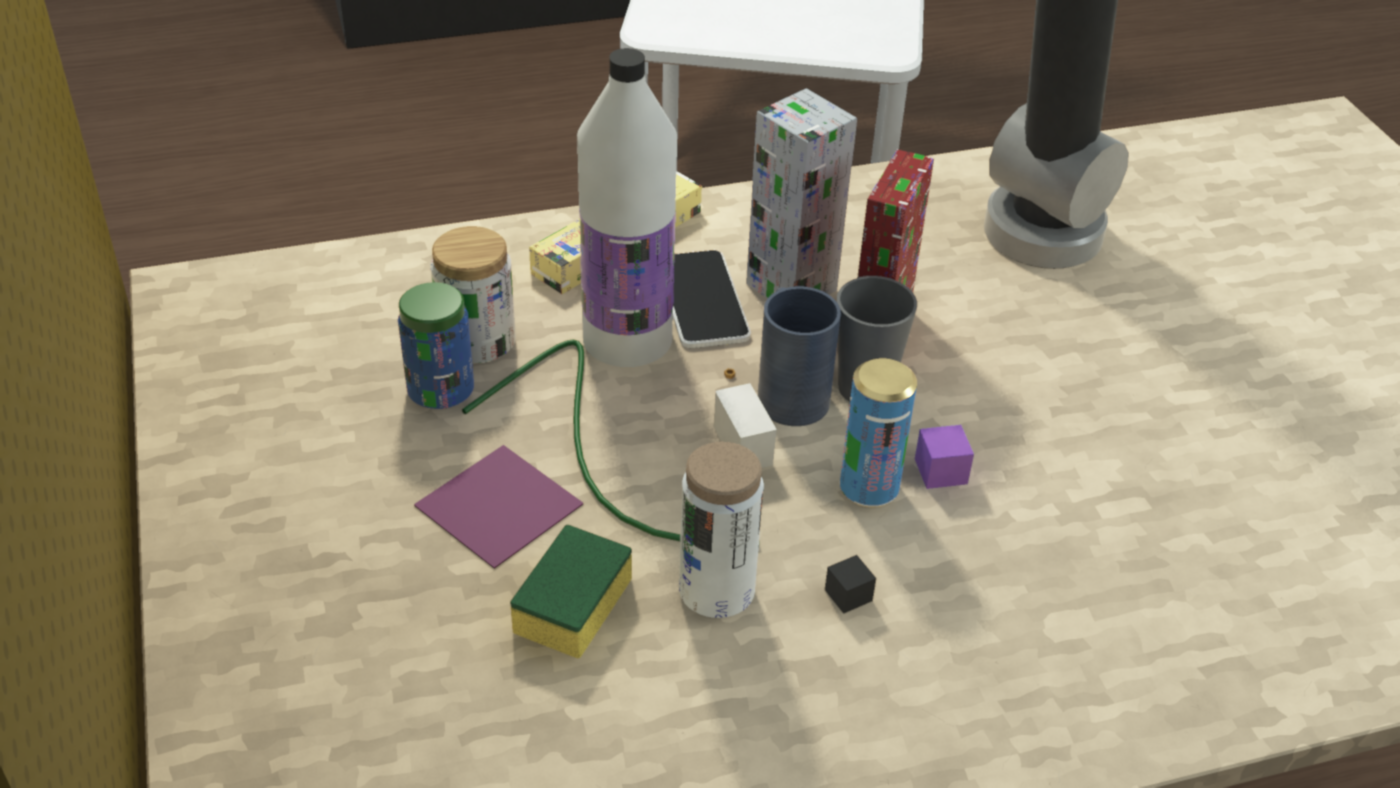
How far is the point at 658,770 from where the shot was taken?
1.15 metres

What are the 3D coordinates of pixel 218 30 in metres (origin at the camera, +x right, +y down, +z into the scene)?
(-0.973, -0.735, 3.125)

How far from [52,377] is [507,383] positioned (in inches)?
18.00

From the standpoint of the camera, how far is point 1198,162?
5.839ft

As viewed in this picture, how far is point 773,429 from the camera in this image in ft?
4.47

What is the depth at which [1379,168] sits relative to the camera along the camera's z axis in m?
1.78

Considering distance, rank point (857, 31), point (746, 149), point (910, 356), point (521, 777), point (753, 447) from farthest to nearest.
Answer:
point (746, 149)
point (857, 31)
point (910, 356)
point (753, 447)
point (521, 777)

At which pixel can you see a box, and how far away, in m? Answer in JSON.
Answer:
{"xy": [799, 194], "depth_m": 1.455}

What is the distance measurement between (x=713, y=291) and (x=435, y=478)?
1.188 ft

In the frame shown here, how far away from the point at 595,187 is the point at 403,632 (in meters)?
0.42

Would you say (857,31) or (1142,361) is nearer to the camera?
(1142,361)

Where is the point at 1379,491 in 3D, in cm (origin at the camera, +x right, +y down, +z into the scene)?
(61.2, 8.8, 139.2)

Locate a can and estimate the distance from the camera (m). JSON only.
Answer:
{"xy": [877, 432], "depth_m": 1.292}

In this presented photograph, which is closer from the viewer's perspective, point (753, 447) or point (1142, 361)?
point (753, 447)

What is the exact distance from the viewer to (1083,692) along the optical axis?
47.90 inches

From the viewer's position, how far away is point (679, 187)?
5.408 feet

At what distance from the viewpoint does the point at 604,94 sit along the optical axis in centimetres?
132.7

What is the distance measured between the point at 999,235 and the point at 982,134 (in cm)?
135.8

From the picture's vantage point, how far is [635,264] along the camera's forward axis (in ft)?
4.60
